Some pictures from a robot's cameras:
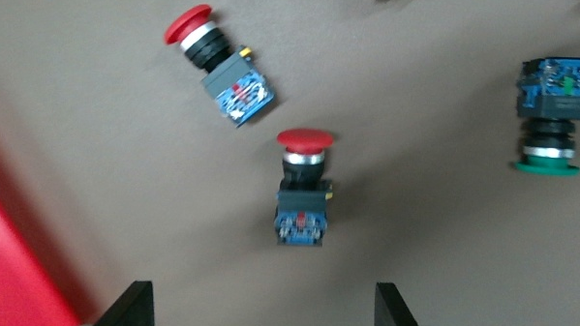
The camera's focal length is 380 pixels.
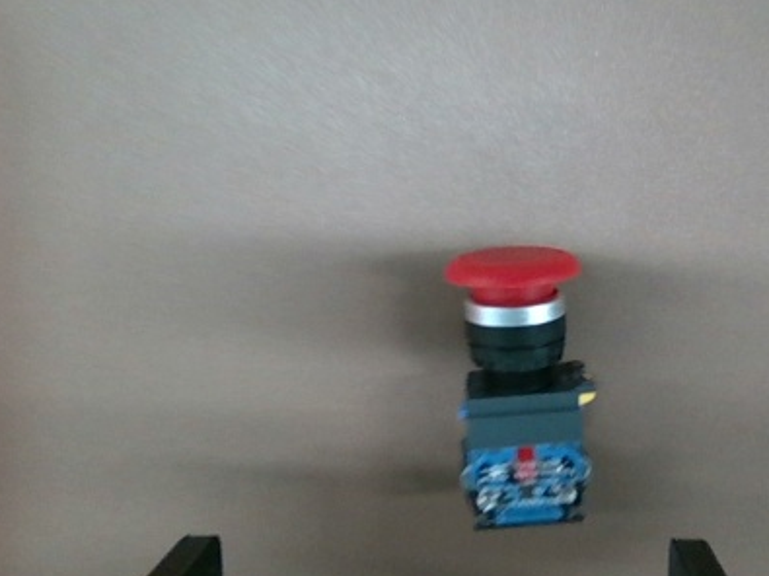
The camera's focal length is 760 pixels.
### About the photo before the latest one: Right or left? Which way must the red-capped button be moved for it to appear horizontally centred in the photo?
right

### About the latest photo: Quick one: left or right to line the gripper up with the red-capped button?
right

